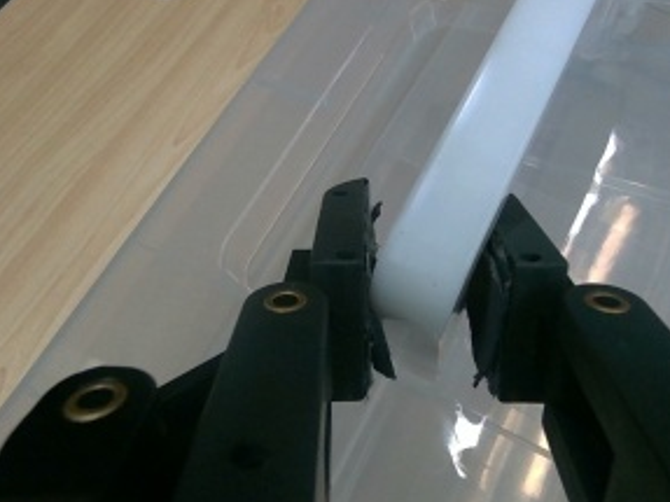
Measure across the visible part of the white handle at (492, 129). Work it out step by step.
Physical span ≈ 1.5 cm
Edges: (456, 112), (525, 144)
Span in pixels = √((525 - 456)² + (144 - 112)²) = 76 px
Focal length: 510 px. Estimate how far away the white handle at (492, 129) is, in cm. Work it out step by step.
Depth = focal length × physical span / span in pixels = 510 × 1.5 / 76 = 10.1 cm
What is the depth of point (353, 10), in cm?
39.9
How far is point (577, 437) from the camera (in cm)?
7.5
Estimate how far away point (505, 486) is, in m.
0.29
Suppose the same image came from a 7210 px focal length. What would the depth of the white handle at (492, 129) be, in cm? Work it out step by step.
Depth = focal length × physical span / span in pixels = 7210 × 1.5 / 76 = 142.3 cm
